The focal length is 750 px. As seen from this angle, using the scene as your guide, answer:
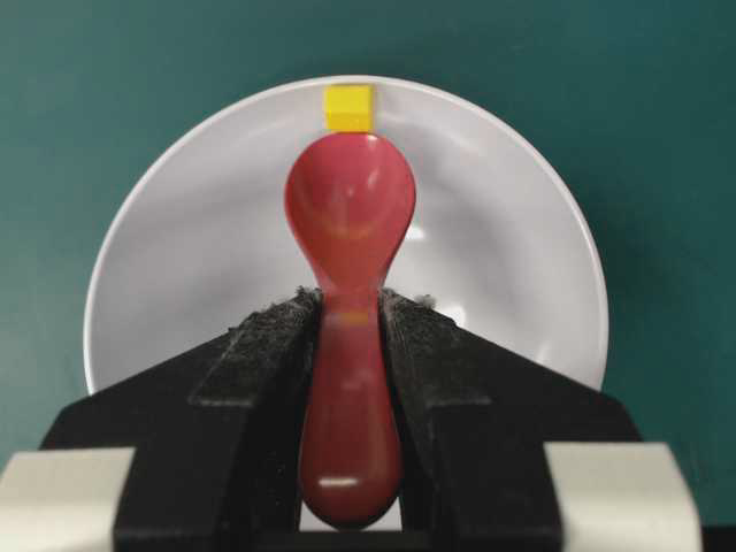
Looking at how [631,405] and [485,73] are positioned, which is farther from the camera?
[485,73]

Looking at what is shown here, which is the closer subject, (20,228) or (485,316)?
(485,316)

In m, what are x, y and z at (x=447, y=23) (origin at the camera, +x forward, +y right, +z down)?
(0.323, 0.037, -0.114)

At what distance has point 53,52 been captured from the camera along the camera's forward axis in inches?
13.37

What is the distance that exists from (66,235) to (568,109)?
215 mm

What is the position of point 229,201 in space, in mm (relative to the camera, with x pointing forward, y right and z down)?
(269, -48, -30)

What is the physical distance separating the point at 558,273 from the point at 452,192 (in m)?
0.051

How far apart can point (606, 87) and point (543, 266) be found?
107 millimetres

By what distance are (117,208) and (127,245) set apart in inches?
3.03

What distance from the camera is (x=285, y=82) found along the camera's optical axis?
12.75 inches

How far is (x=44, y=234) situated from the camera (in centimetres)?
31.5

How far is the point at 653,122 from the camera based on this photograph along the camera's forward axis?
0.300 metres

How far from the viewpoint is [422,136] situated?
25.5 centimetres

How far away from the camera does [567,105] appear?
0.307 metres

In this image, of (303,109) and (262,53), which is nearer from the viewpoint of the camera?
(303,109)

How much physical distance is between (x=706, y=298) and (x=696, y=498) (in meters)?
0.073

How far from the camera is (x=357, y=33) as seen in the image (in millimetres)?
326

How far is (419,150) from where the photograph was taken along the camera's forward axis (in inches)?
10.20

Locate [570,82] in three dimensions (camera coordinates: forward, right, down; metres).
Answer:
(0.309, 0.086, -0.085)

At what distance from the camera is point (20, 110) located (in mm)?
333

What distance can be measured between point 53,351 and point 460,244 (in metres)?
0.167
